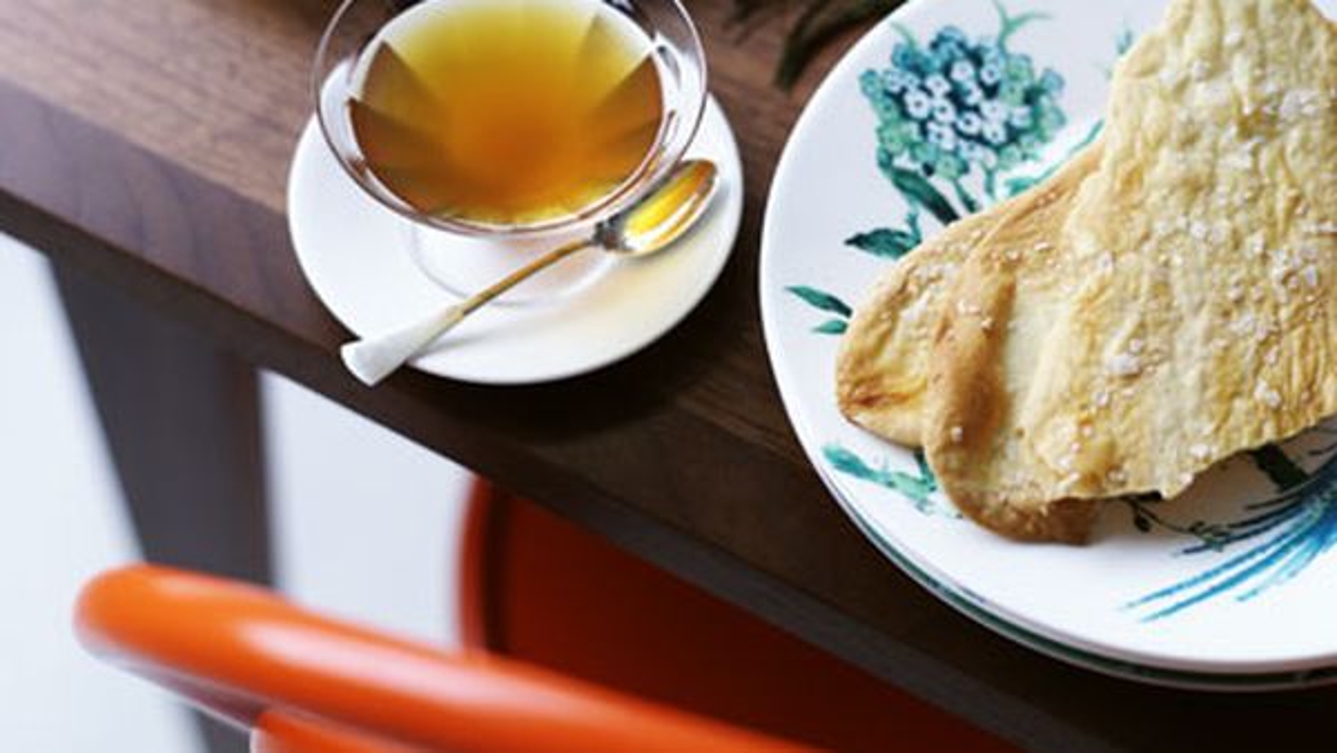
Relative to the camera, the spoon handle sits at a depth of 956 mm.
Along the camera's viewing axis, the white saucer is 965 mm out.
The distance from the camera to the surface at x=188, y=484 comes out to 1228 mm.
From the lens, the surface at x=992, y=292 is about 914 mm away.
